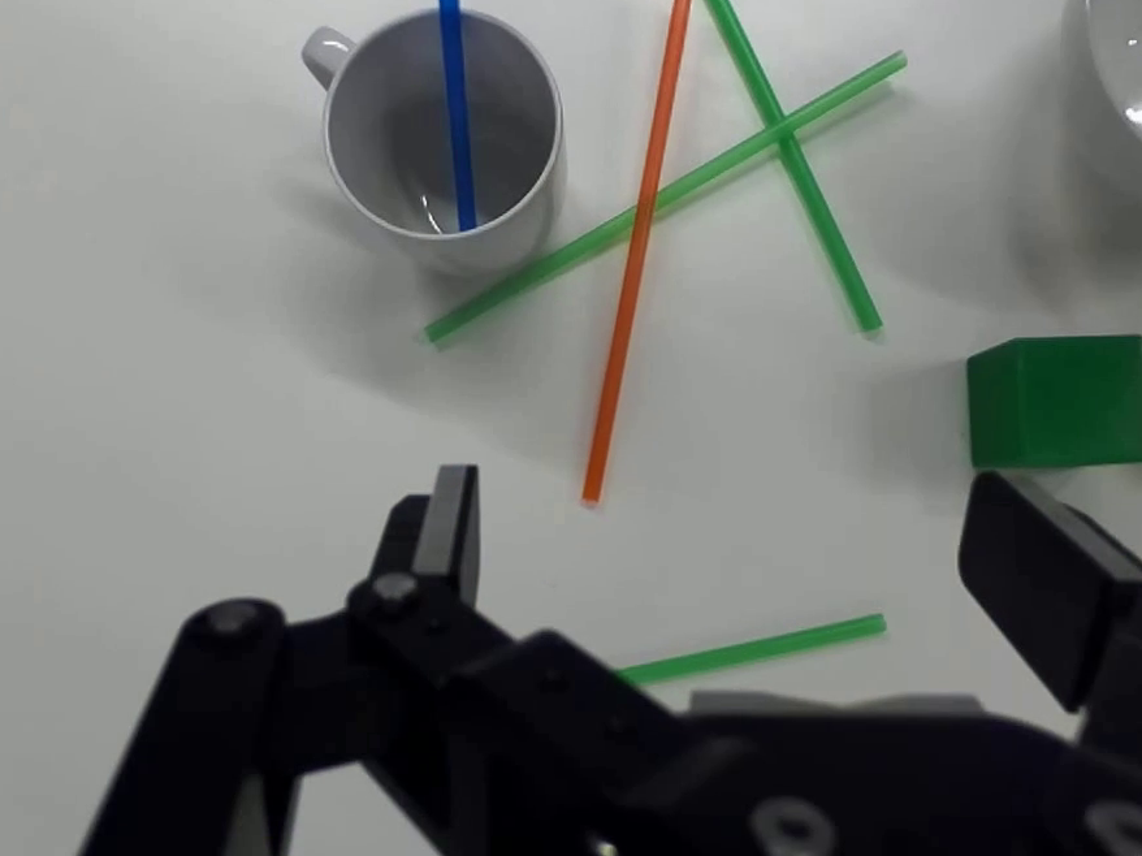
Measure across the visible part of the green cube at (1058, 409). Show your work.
True size ≈ 5.1 cm
Edge pixels: (1055, 338), (1061, 468)
Size in pixels = sqrt((1061 - 1055)^2 + (468 - 338)^2) = 130 px
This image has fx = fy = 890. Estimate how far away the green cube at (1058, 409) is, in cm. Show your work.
Depth = focal length * true size / size in pixels = 890 * 5.1 / 130 = 34.9 cm
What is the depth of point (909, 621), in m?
0.390
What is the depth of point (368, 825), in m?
0.409
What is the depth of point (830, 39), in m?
0.419
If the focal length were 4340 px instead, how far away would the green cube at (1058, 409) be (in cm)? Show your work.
Depth = focal length * true size / size in pixels = 4340 * 5.1 / 130 = 170.3 cm
